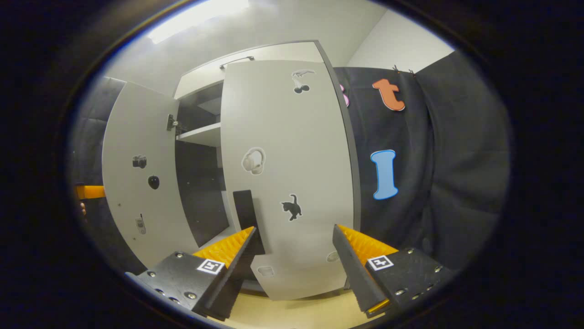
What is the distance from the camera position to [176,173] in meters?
0.353

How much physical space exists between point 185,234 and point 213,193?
268mm

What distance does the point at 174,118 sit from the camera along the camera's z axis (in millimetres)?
333

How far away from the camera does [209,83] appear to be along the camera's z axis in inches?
12.83

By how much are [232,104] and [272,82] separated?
0.352 ft

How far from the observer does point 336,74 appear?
30.24 inches

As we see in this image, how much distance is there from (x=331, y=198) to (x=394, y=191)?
25.91 inches

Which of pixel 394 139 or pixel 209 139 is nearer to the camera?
pixel 209 139

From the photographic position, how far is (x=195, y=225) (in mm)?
390

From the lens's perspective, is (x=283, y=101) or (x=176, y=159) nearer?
(x=283, y=101)

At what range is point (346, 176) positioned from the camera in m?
0.305

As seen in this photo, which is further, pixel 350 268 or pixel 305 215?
pixel 305 215

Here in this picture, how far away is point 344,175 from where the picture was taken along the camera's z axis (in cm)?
30.5

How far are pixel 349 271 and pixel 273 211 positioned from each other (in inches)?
9.07

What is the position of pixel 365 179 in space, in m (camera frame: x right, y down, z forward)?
(0.409, 0.071, 0.749)

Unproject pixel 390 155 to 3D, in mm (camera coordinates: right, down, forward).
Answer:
(556, -84, 703)

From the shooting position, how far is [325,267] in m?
0.309

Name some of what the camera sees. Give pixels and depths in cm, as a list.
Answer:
- black cat (292,207): 29.9 cm
